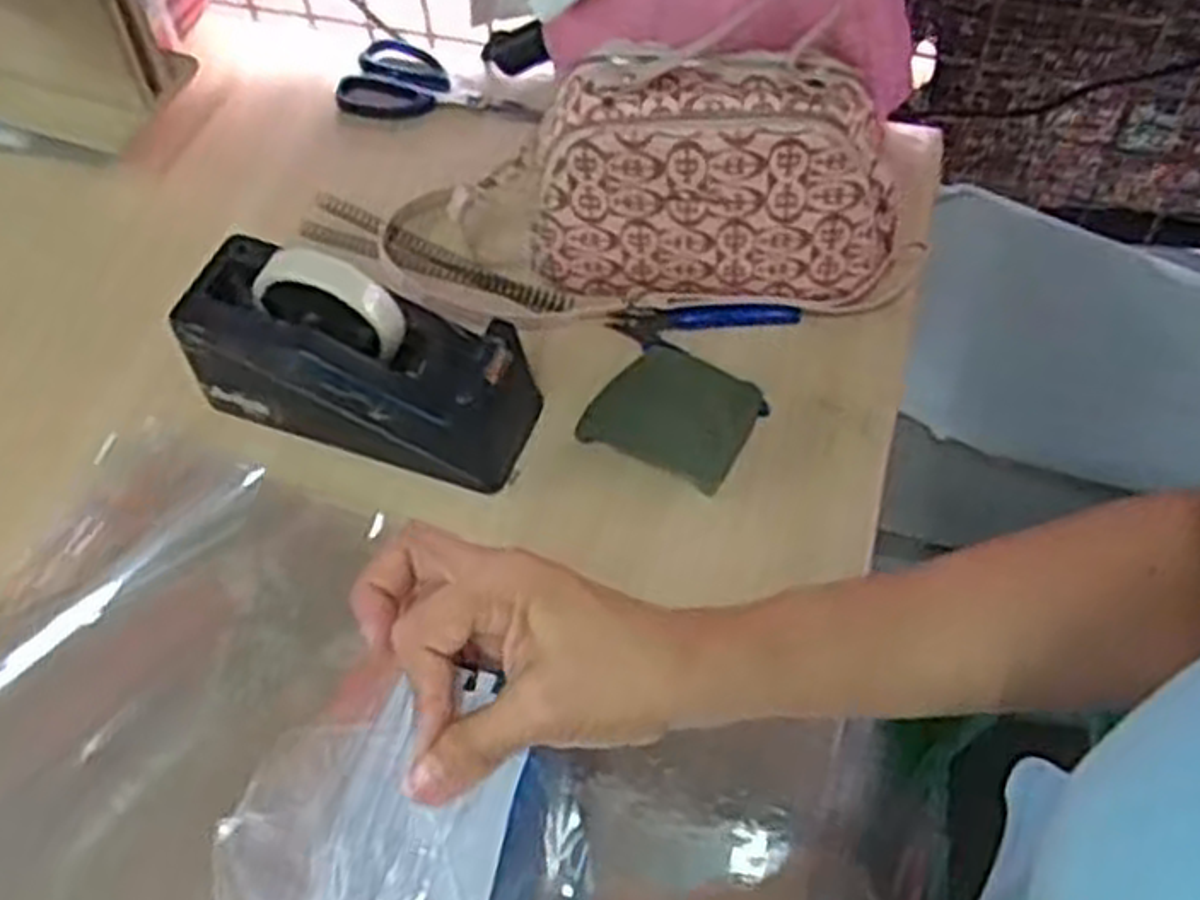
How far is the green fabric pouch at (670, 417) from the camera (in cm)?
70.5
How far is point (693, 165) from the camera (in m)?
0.698
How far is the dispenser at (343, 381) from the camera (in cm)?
68.8
